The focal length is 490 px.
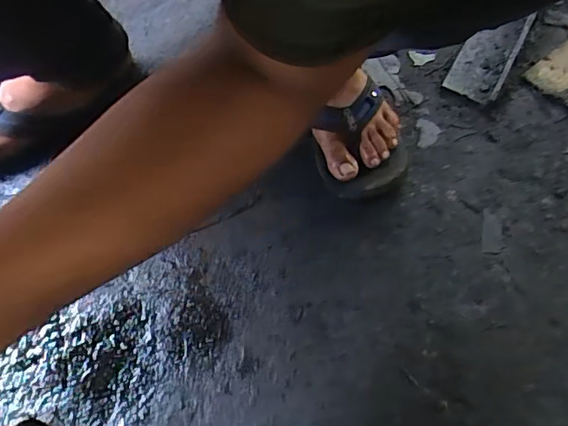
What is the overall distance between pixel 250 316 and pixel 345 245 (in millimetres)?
126

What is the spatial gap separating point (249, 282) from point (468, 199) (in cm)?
26.9

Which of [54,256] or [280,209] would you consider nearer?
[54,256]

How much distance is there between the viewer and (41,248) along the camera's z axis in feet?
0.745

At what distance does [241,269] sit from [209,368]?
0.105 metres

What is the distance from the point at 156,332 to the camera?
49.0cm

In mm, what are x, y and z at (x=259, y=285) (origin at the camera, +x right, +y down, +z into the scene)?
(-26, 76, 514)

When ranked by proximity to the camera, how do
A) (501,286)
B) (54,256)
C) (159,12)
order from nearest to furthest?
(54,256)
(501,286)
(159,12)

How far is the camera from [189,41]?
0.678 metres

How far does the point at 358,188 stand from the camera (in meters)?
0.538

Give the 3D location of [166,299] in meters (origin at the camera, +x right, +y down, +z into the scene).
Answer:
(-0.118, 0.088, 0.506)

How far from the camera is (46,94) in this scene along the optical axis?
0.553 metres

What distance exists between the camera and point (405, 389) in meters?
0.466

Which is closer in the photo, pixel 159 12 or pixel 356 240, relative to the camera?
pixel 356 240

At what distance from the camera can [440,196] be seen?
0.557 metres

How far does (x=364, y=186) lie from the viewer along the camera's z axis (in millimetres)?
535

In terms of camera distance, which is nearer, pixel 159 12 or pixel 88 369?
pixel 88 369

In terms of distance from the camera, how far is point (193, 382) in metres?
0.469

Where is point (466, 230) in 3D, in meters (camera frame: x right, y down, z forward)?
(0.205, 0.019, 0.532)

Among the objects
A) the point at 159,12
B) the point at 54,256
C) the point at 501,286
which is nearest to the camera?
the point at 54,256

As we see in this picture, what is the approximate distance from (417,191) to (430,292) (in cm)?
11.7

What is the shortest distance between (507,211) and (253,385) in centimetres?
33.9

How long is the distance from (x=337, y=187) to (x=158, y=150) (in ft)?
1.053
